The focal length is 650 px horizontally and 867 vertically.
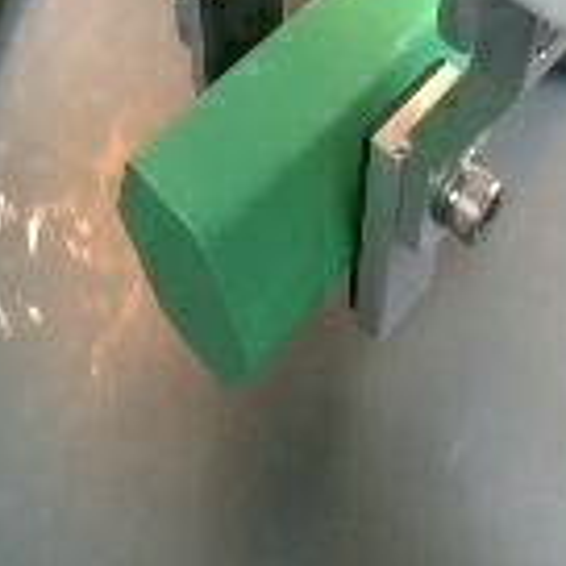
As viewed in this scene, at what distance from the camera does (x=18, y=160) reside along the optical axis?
0.733 ft

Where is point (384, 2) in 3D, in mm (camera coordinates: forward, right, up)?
(148, 23, 47)

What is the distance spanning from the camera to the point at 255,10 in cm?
16.0

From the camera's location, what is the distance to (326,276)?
145 mm

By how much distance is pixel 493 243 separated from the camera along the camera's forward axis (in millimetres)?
202

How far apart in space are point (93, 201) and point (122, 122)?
2.9 centimetres

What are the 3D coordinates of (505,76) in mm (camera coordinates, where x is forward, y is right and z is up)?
(108, 36, 25)

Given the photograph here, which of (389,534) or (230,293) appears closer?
(230,293)

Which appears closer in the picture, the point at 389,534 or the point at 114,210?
the point at 389,534

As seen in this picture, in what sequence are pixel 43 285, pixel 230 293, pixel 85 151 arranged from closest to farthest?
pixel 230 293 → pixel 43 285 → pixel 85 151

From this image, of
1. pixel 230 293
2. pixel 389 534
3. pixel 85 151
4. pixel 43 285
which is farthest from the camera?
pixel 85 151

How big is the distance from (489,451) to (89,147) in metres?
0.15

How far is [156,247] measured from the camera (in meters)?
0.14

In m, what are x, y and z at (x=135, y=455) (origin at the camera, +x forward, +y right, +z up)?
(0.171, -0.039, -0.035)

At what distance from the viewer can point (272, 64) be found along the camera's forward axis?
0.14 meters

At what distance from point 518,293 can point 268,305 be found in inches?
3.69

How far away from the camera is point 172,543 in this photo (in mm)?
159

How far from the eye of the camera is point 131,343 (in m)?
0.19

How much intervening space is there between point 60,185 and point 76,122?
0.076 ft

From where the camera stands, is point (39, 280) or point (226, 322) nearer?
point (226, 322)

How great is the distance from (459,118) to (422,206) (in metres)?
0.01

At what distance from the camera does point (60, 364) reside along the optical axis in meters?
0.18

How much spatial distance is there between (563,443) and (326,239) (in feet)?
0.27
